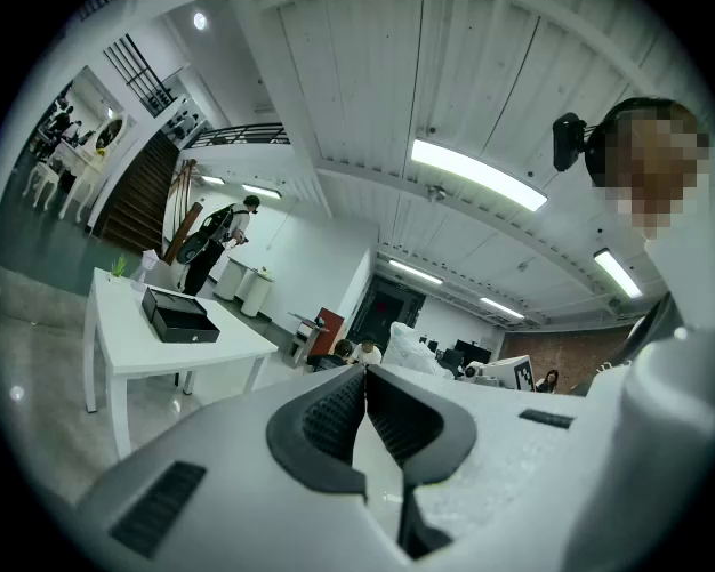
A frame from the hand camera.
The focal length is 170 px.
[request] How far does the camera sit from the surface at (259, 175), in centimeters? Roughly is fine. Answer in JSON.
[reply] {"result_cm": 314}
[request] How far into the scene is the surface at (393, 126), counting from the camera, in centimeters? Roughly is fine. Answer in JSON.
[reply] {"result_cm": 131}
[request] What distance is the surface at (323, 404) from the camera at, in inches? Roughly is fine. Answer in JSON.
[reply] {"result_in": 3}
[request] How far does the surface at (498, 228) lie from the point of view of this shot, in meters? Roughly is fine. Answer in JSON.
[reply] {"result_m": 1.66}
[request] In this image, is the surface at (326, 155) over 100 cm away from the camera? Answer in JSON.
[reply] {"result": true}
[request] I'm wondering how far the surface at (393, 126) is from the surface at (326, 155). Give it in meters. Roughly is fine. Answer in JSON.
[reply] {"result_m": 1.12}
